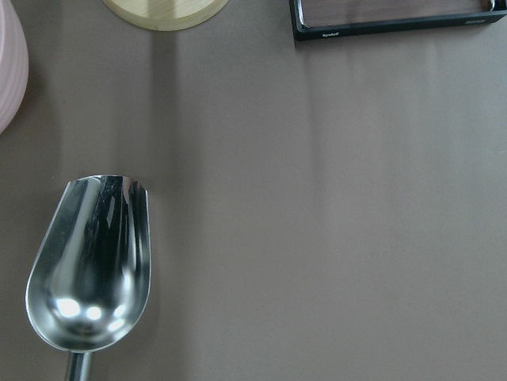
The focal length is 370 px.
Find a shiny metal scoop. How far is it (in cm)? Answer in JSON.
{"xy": [89, 286], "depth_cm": 28.8}
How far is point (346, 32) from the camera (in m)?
0.353
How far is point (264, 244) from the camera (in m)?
0.345
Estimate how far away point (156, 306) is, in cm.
33.7
